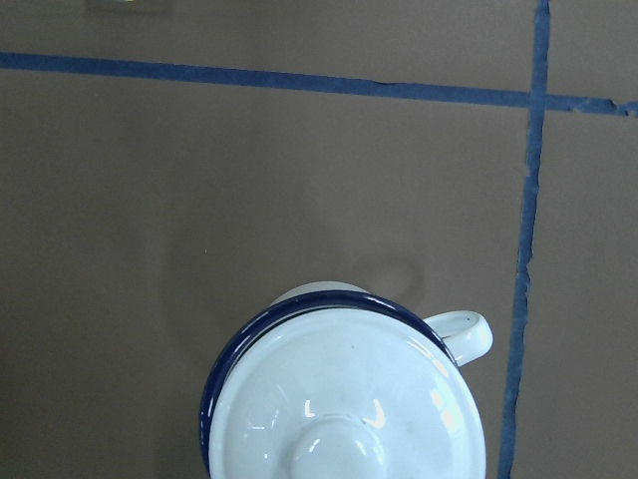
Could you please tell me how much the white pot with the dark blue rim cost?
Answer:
Sorry, the photo can't tell me that.
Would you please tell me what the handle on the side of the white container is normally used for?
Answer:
It is normally used for holding and lifting the container.
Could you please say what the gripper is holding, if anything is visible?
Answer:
Nothing that I can see.
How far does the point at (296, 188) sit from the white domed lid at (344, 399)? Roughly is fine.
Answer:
approx. 16 centimeters
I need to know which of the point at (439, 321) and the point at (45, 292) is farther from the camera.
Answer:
the point at (45, 292)
